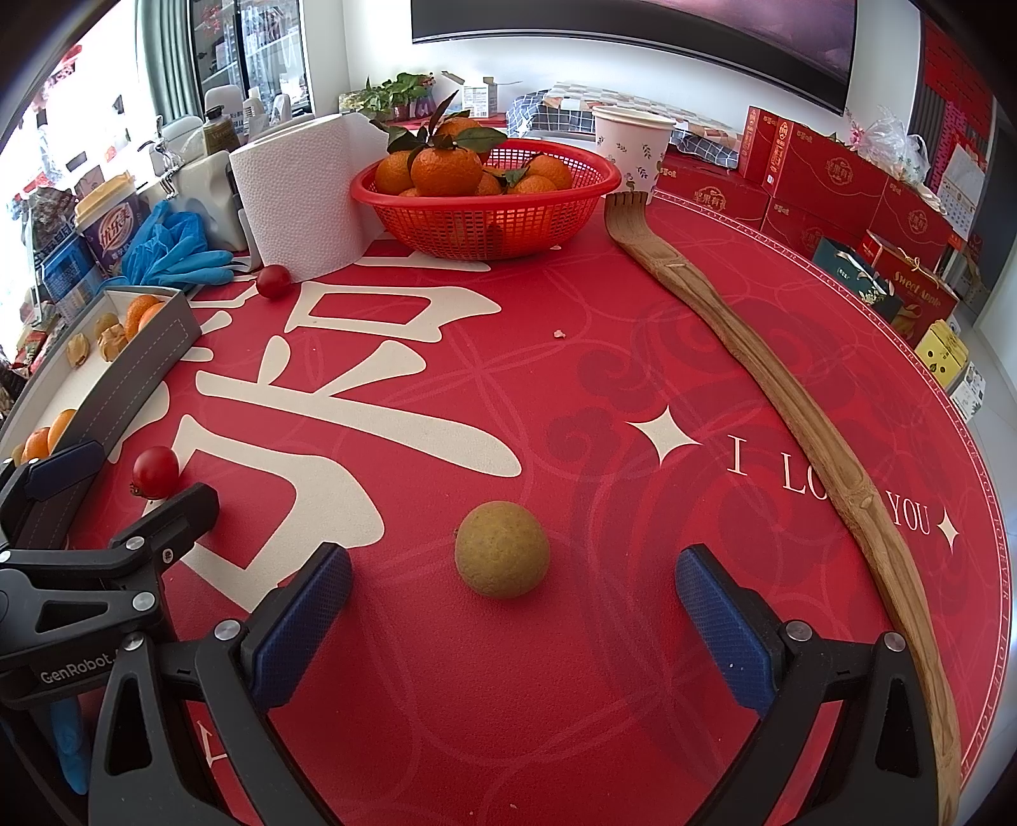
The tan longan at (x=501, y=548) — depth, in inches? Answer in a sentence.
Looking through the camera, the tan longan at (x=501, y=548) is about 3.7 inches away.
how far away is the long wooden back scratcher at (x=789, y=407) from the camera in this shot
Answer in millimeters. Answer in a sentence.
The distance from the camera to the long wooden back scratcher at (x=789, y=407) is 141 millimeters.
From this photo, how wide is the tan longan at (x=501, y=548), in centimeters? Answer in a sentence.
To grasp the tan longan at (x=501, y=548), the gripper must open about 2.5 centimeters.
